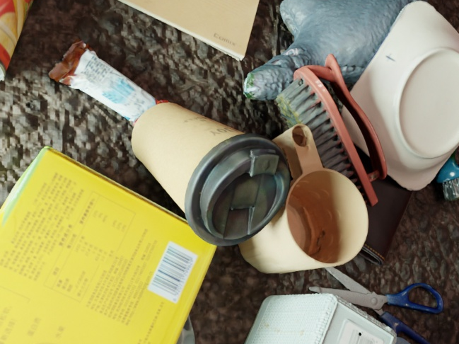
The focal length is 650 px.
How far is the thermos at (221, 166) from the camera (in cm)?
52.9
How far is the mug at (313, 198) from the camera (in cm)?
58.9
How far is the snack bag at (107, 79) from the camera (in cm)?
56.7
